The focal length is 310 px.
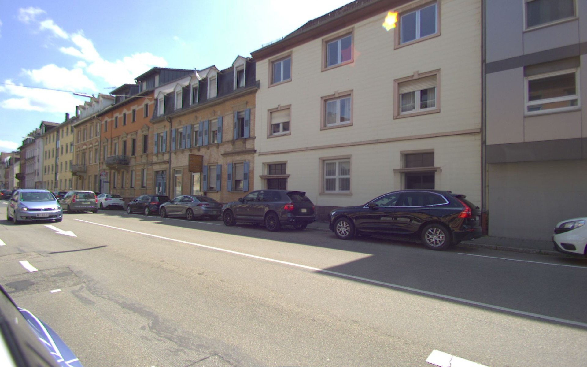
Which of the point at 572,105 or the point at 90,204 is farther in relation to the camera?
the point at 90,204

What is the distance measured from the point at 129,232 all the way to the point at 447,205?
1081cm

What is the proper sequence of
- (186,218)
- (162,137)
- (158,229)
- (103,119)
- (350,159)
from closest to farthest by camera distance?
(158,229), (350,159), (186,218), (162,137), (103,119)

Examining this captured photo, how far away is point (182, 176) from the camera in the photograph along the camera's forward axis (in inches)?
983

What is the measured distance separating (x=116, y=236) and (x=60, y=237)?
1807 millimetres

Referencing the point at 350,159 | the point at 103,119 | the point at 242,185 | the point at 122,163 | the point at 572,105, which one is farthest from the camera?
the point at 103,119

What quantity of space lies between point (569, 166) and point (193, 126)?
22.4 meters

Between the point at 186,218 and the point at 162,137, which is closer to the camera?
the point at 186,218

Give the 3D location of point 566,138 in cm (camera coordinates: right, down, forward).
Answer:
(839, -129, 922)

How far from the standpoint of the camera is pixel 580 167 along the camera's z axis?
937 cm

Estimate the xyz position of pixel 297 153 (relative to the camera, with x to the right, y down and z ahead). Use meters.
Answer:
(0.48, -1.56, 16.67)

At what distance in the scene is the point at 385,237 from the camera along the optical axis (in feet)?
30.5

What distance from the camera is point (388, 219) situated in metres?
9.11

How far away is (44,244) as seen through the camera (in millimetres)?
8687

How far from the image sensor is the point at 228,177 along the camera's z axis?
2058cm

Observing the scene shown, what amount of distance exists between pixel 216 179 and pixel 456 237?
16.7 meters

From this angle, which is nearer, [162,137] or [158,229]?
[158,229]

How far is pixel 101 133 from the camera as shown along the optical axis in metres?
37.8

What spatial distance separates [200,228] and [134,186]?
21.2 metres

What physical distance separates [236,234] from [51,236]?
622cm

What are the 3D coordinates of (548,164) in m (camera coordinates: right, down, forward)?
(8.37, -0.56, 9.83)

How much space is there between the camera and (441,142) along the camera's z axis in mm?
11900

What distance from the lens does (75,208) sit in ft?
65.3
